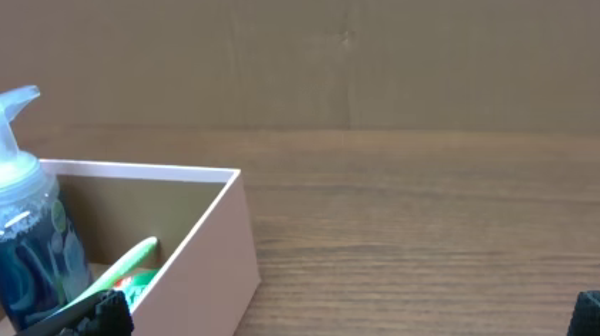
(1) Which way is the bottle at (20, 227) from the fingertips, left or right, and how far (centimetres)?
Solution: For the bottle at (20, 227): 20.7 centimetres left.
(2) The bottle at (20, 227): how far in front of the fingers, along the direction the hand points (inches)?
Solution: Roughly 6.7 inches.
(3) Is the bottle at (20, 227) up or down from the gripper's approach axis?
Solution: Move down.
